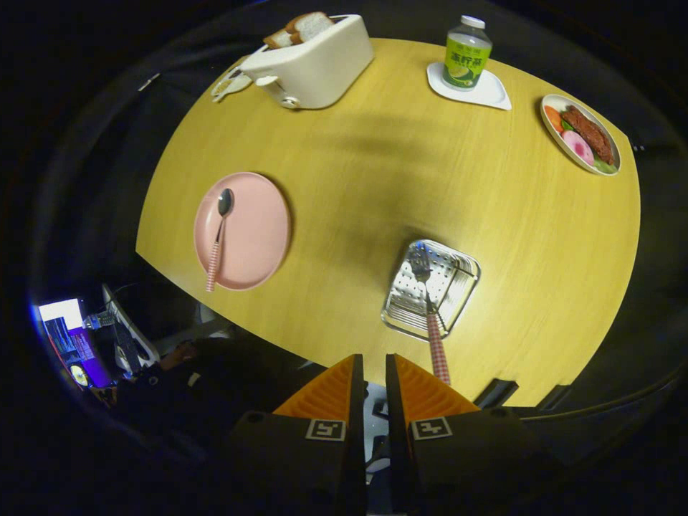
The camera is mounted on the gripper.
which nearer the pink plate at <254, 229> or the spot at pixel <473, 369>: the spot at pixel <473, 369>
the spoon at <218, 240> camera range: 38.1 centimetres
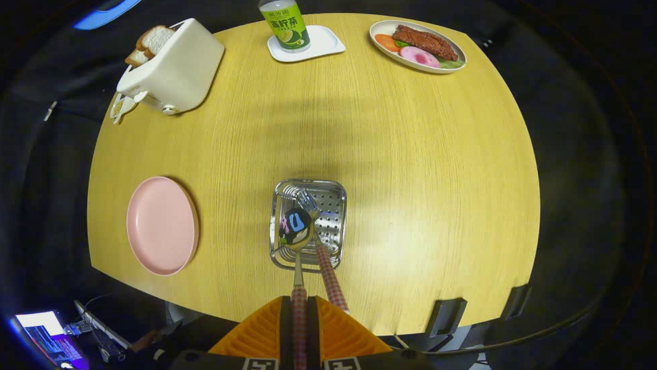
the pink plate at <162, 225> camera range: 33.8 centimetres
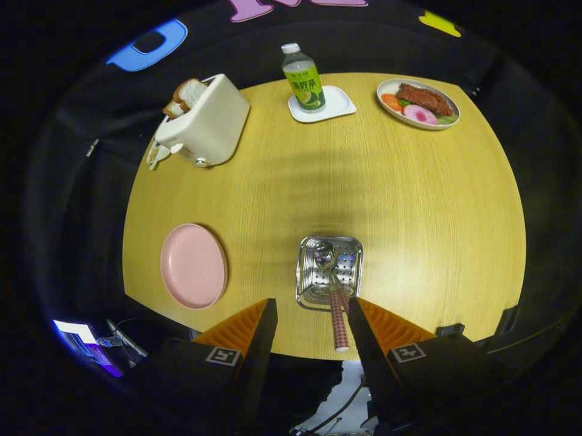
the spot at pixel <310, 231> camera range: 33.4 centimetres
